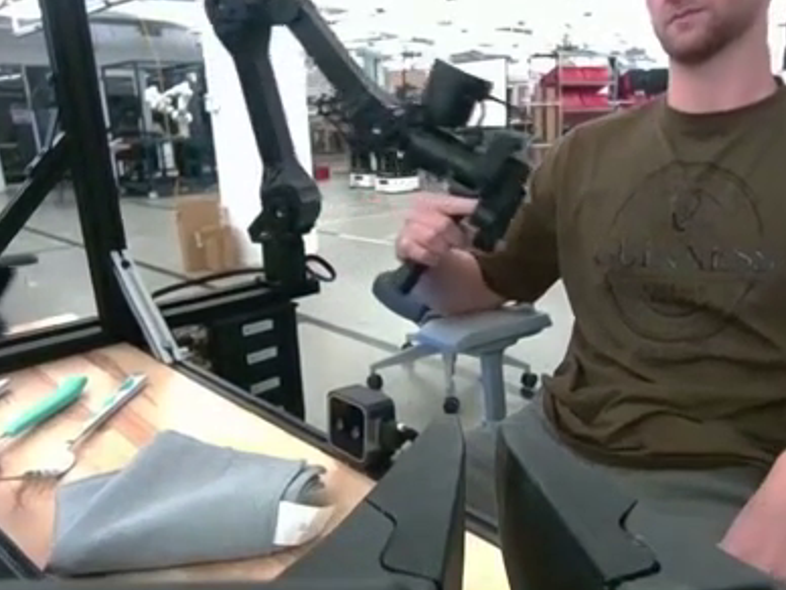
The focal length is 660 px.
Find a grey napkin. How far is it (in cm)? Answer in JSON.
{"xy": [181, 509], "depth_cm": 40.6}
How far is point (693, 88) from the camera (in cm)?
61.7
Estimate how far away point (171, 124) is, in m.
4.287
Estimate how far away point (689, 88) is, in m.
0.621
